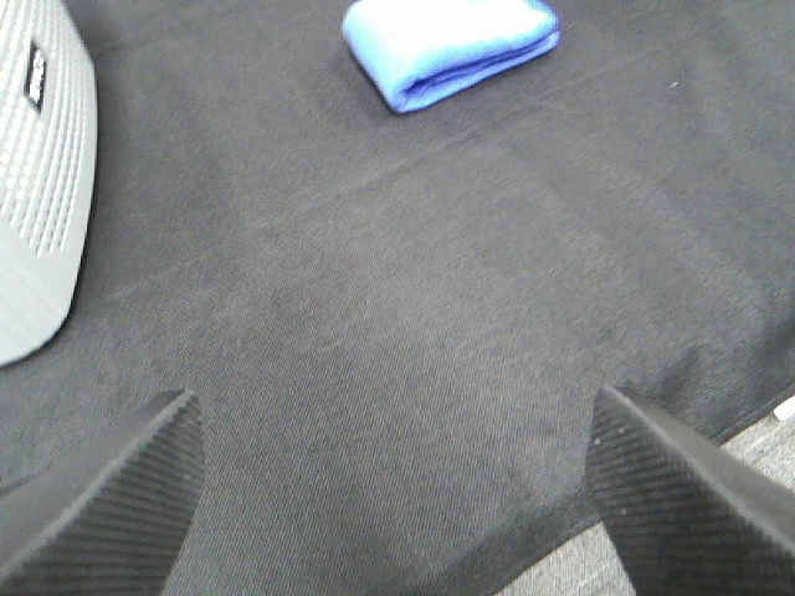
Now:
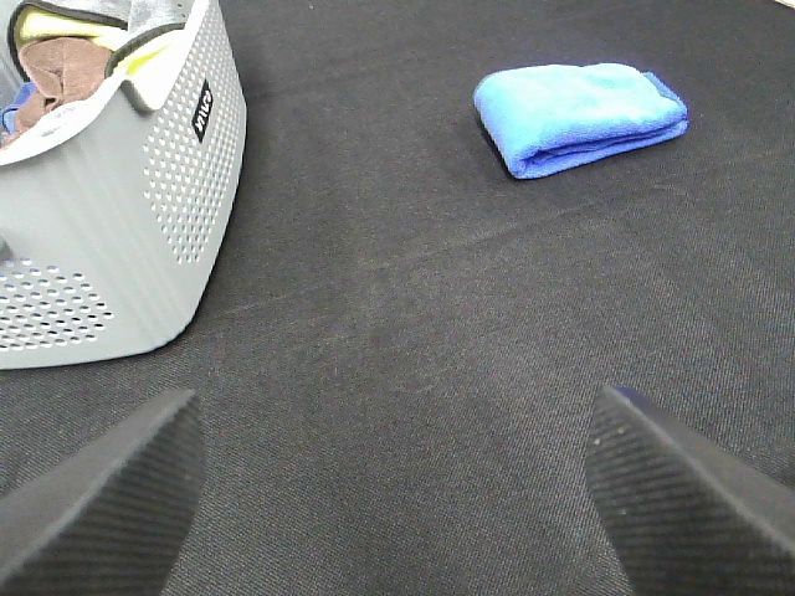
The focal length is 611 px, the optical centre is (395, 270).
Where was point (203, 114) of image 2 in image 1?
[36, 80]
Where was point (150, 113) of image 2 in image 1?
out of view
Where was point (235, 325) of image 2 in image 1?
[119, 311]
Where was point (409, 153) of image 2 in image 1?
[283, 97]
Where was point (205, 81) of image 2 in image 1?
[32, 40]
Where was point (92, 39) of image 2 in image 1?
out of view
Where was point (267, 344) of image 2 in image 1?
[159, 326]
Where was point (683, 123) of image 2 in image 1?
[555, 35]
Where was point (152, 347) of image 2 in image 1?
[28, 351]
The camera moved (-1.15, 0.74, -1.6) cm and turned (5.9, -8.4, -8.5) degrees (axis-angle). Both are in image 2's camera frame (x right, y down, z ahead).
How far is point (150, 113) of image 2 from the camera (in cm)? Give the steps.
Same point in image 1: out of view, so can't triangulate
Depth by eye ≈ 39.0 cm
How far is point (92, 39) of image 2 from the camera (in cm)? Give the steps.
Same point in image 1: out of view, so can't triangulate
Depth by eye ≈ 61.4 cm
